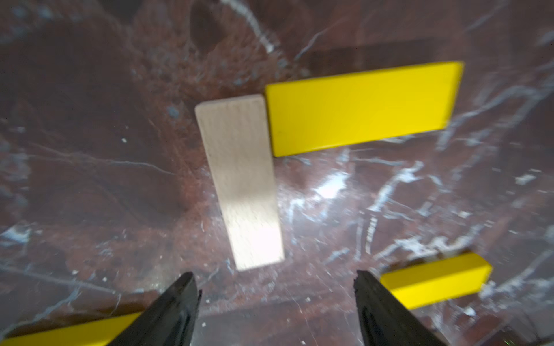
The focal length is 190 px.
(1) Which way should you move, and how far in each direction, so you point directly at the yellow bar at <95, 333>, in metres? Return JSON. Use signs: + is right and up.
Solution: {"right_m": -0.116, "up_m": -0.055}
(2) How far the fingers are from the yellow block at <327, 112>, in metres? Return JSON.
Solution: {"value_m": 0.080}
